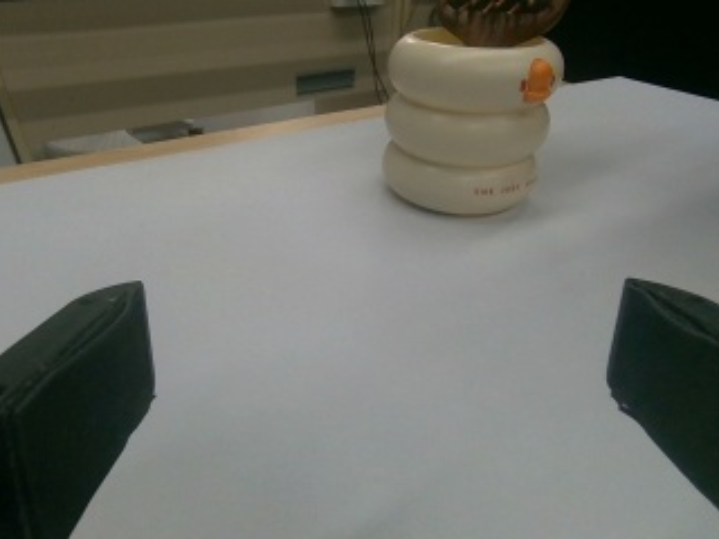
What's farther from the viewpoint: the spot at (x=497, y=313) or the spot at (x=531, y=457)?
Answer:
The spot at (x=497, y=313).
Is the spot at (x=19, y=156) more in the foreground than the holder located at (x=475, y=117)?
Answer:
No.
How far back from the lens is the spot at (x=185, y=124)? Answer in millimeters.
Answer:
1380 millimetres.
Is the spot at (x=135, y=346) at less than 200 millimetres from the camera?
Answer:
Yes.
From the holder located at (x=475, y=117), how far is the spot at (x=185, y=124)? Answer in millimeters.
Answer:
1282 millimetres.
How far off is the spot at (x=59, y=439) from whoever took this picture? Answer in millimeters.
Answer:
62 millimetres.
